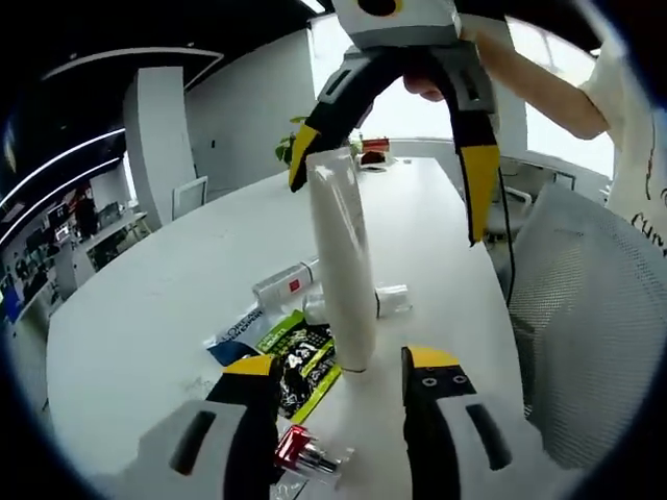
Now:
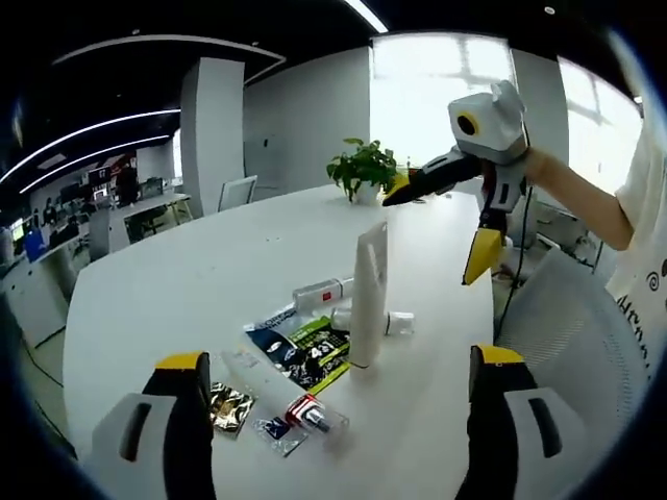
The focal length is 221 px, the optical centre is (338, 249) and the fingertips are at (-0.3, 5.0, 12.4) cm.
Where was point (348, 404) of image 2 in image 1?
[353, 422]
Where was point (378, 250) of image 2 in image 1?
[347, 195]
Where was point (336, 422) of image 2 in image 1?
[341, 455]
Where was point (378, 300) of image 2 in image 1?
[361, 269]
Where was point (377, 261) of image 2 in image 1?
[349, 212]
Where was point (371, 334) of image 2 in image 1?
[359, 321]
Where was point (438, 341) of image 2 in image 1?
[445, 312]
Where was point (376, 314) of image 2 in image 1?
[361, 288]
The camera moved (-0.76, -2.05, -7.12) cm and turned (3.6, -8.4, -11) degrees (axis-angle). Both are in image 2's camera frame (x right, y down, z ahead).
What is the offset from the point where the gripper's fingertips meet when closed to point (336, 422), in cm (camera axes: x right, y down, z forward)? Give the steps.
In image 1: (341, 455)
Lens distortion: too large to triangulate
Depth ≈ 15.9 cm
Right of the camera ≈ -0.2 cm
Down from the camera ≈ 16.1 cm
From the fingertips = (right, down, depth) - fingertips = (-0.2, 16.1, 15.9) - (-0.3, 5.0, 12.4) = (0.1, 11.1, 3.5) cm
Between the fingers? no
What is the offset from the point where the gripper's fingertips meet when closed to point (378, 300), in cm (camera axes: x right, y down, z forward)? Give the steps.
In image 1: (361, 269)
Lens distortion: too large to triangulate
Depth ≈ 19.0 cm
Right of the camera ≈ 3.6 cm
Down from the camera ≈ 4.5 cm
From the fingertips = (right, down, depth) - fingertips = (3.6, 4.5, 19.0) - (-0.3, 5.0, 12.4) = (3.9, -0.5, 6.6) cm
Between the fingers? no
